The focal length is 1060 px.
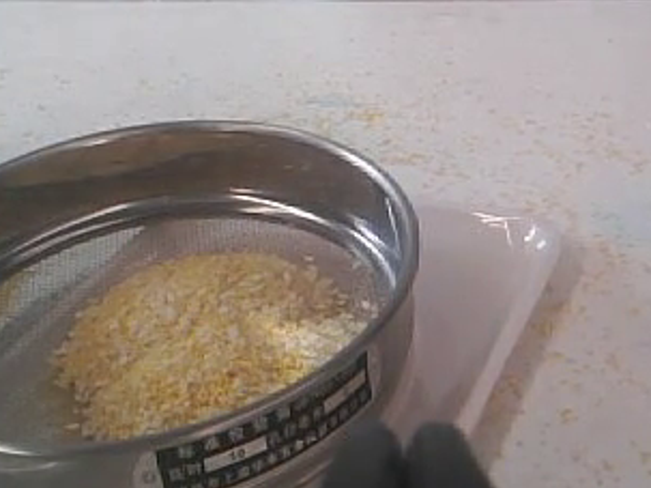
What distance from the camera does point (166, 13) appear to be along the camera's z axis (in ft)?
2.602

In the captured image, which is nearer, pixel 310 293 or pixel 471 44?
pixel 310 293

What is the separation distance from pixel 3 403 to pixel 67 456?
0.362 ft

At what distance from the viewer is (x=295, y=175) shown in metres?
0.468

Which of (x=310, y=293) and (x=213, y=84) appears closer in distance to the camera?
(x=310, y=293)

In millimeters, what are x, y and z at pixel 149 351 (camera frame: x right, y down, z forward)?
(-67, 41, 407)

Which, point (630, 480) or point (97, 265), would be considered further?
point (97, 265)

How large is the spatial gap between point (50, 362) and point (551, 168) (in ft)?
0.832

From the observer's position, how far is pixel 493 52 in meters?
0.649

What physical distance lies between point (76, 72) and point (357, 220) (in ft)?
1.117

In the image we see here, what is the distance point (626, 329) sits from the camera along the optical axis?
40.7 cm

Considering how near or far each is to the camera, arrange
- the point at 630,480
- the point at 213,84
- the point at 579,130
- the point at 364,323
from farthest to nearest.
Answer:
the point at 213,84, the point at 579,130, the point at 364,323, the point at 630,480

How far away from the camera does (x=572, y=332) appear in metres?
0.411

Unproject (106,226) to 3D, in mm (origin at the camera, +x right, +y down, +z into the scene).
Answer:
(-99, -8, 485)

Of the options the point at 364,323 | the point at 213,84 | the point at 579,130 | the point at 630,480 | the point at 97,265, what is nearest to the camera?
the point at 630,480

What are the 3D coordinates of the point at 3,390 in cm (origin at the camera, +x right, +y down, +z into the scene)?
(-12.3, 5.6, 41.5)

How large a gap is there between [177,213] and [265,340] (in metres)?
0.113

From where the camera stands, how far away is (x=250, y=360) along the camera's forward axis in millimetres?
390

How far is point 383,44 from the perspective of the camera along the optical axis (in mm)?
687

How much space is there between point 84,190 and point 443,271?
0.164 m

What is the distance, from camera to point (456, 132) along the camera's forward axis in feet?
1.861

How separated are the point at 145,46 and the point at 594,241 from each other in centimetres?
39.5

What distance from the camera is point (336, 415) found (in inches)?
13.33
